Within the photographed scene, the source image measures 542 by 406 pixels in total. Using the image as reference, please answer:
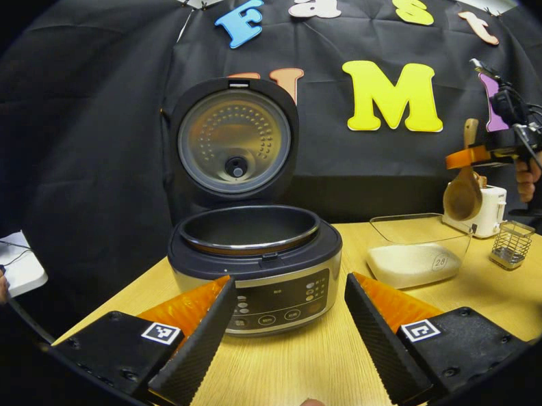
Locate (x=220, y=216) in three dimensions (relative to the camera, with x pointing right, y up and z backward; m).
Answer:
(-0.079, -0.024, -0.333)

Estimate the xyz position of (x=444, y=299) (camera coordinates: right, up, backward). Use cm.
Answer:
(25.2, -17.5, -21.6)

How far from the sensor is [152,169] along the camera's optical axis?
2.397 ft

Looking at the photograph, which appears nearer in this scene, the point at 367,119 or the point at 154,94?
the point at 367,119

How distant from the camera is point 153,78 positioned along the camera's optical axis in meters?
0.645

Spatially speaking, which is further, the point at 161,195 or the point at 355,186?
the point at 161,195

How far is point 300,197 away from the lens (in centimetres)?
66.3

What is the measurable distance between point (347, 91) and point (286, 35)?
376 mm

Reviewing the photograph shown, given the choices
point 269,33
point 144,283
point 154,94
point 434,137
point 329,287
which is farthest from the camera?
point 154,94

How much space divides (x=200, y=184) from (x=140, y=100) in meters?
0.630

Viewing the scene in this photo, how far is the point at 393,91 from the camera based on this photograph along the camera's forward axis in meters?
0.495

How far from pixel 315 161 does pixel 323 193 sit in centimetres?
11.4

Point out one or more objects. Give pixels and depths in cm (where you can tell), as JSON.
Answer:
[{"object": "wire chopstick holder", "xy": [512, 244]}, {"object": "wooden table", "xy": [295, 370]}, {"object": "rice cooker", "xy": [254, 261], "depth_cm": 19.0}]

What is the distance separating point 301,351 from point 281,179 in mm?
305

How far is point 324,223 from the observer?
0.282m

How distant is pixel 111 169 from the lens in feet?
1.982

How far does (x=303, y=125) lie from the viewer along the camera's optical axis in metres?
0.619

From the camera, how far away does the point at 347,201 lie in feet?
2.094
